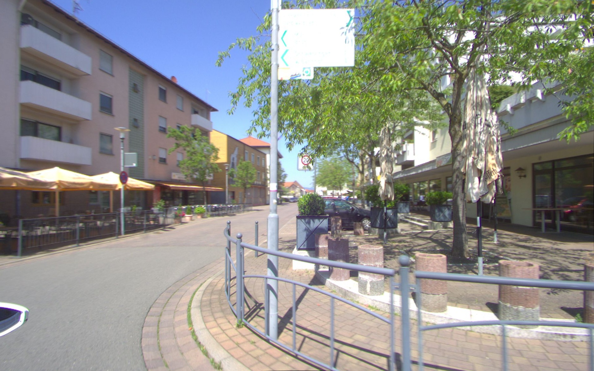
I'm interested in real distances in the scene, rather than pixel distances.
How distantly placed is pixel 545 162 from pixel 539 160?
1.06 ft

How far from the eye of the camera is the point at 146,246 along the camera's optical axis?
10.1 meters

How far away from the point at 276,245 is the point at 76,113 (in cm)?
1682

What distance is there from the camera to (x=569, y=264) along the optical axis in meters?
5.78

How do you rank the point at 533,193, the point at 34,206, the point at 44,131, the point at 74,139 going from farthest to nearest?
the point at 74,139 > the point at 44,131 > the point at 34,206 > the point at 533,193

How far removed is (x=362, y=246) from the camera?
26.3 feet

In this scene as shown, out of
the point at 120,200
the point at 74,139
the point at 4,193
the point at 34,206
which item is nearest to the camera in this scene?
the point at 4,193

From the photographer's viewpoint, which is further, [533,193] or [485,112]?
[533,193]

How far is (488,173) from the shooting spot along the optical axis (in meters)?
4.85

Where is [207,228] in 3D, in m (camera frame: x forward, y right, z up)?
(15.97, -4.72, -1.88)

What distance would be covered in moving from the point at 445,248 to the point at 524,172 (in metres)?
7.50

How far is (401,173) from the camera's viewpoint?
23.7 meters

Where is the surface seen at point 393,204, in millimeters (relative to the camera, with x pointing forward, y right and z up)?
(10429, 3292, -426)

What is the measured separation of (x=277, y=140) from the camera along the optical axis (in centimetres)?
319

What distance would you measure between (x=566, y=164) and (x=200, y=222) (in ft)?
62.9

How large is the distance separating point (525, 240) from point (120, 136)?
25.2m

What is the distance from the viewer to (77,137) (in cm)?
1982

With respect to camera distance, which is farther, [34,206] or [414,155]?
[414,155]

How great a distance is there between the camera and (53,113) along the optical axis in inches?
705

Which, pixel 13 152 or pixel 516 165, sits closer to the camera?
pixel 516 165

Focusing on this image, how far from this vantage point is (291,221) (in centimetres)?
1951

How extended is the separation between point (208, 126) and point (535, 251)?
111ft

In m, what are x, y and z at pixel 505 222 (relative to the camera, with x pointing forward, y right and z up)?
(13.53, 9.25, -1.33)
